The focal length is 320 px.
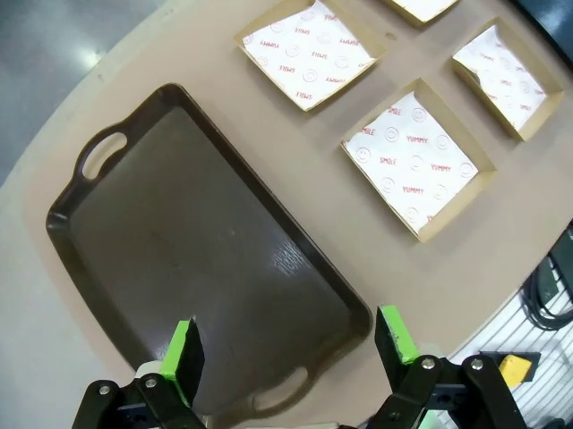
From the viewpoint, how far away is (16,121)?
54.86 inches

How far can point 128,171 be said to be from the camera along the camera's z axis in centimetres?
39.2

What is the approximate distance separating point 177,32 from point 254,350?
0.443 metres

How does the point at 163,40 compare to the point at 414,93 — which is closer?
the point at 414,93

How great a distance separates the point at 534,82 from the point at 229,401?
1.995ft

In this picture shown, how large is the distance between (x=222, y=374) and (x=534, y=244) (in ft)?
1.433

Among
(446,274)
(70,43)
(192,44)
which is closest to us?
(446,274)

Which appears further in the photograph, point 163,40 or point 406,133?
point 163,40

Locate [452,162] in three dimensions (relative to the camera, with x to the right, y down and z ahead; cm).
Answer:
(19.9, -6.8, 34.9)

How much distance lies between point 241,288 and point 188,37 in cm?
34.8

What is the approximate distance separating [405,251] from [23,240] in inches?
22.82

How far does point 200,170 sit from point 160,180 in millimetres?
55

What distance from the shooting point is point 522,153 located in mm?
339

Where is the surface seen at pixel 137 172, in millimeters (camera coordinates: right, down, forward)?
(-194, -61, 390)

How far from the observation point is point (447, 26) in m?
0.352

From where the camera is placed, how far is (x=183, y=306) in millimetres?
374

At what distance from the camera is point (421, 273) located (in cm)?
34.9

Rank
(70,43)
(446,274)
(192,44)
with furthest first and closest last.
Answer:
(70,43)
(192,44)
(446,274)

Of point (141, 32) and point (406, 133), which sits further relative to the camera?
point (141, 32)

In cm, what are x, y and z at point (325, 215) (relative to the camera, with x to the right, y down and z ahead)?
(4.4, -0.4, 36.2)

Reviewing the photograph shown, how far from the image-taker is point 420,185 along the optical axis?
35.3 centimetres

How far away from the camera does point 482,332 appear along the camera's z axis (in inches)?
18.59

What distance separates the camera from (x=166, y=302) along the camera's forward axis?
1.237 feet
